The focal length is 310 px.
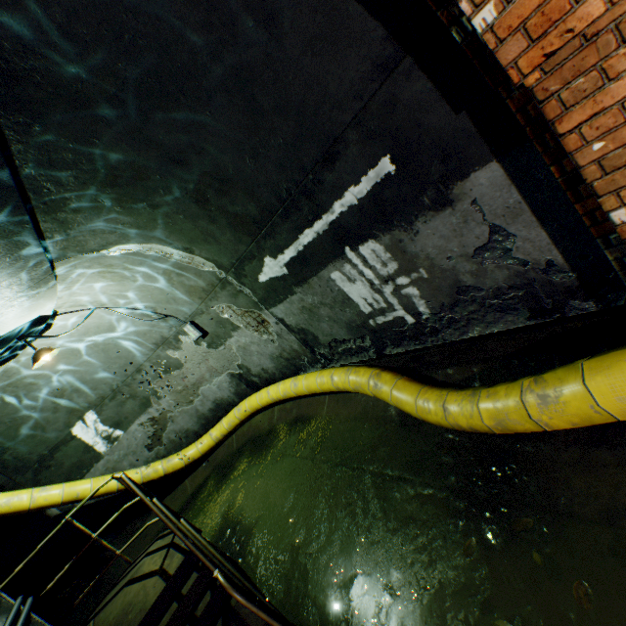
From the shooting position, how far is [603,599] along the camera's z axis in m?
1.94

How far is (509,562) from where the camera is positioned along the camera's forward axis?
2.40 meters

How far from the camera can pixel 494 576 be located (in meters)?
2.40

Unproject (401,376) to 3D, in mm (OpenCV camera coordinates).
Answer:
(1160, 827, 4102)

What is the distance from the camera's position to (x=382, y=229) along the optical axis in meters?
3.21

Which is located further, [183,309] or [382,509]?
[183,309]

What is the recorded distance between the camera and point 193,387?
8.05 metres

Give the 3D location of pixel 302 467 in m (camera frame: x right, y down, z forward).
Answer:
(-0.18, 2.66, 5.40)

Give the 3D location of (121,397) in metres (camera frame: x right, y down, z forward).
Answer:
(-4.75, 2.10, 7.77)

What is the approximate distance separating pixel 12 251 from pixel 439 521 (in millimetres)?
5058

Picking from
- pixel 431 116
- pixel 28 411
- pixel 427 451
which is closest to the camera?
pixel 431 116

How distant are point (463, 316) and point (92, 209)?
14.3ft

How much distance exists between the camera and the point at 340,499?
4.18 metres

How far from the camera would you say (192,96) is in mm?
2516

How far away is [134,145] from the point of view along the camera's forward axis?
2.88 m

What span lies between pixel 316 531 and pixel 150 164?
15.5 feet

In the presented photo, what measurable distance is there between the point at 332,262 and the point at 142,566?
17.0ft

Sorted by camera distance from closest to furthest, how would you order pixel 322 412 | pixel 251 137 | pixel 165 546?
pixel 251 137 < pixel 165 546 < pixel 322 412

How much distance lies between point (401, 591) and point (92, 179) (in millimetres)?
4862

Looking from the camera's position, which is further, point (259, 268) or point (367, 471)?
point (259, 268)

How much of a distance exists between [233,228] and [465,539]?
4211mm

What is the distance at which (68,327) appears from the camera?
20.2ft

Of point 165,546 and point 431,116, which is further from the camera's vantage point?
point 165,546
